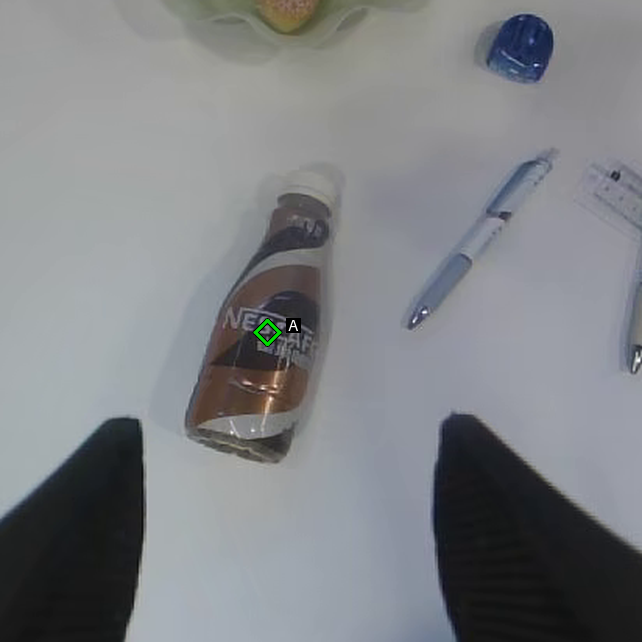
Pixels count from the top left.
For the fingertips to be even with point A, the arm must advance 26cm.
